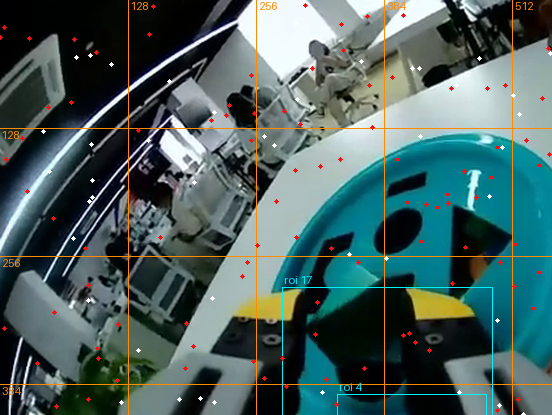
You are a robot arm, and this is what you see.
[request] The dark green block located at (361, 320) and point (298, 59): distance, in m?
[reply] 5.47 m
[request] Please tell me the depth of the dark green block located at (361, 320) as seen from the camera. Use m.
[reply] 0.11 m
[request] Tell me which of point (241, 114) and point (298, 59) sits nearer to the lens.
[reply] point (241, 114)
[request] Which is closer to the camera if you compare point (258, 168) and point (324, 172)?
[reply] point (324, 172)
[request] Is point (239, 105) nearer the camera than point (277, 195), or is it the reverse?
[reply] point (277, 195)
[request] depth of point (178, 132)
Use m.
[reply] 5.94 m
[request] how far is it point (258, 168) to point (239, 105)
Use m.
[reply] 0.71 m
